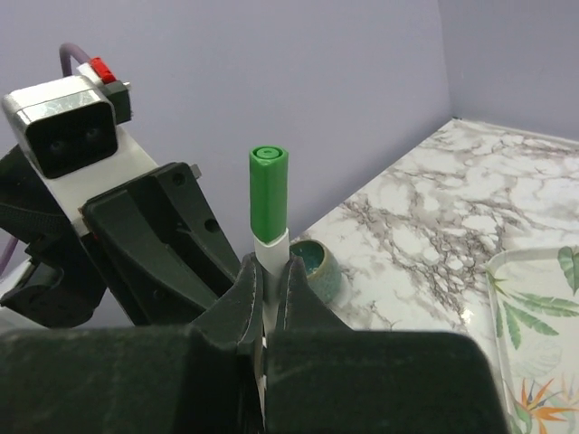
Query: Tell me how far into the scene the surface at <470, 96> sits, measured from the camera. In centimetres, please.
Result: 81.7 centimetres
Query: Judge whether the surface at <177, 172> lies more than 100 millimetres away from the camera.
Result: yes
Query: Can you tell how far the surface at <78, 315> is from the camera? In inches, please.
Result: 11.3 inches
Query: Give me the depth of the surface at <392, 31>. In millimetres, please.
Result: 713 millimetres
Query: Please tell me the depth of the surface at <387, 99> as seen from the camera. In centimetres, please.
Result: 78.2 centimetres
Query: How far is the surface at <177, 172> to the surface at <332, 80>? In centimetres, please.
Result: 56.8 centimetres
